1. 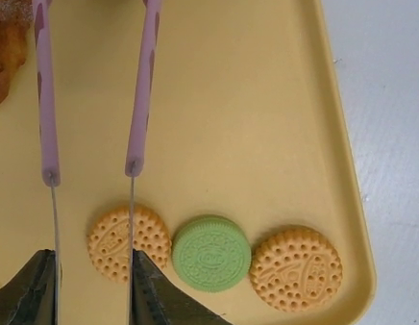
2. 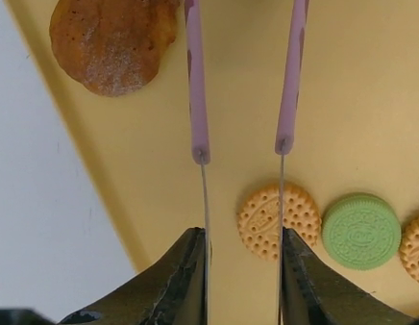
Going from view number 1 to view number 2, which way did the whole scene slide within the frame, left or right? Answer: right
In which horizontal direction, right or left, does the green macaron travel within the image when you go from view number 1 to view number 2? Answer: right
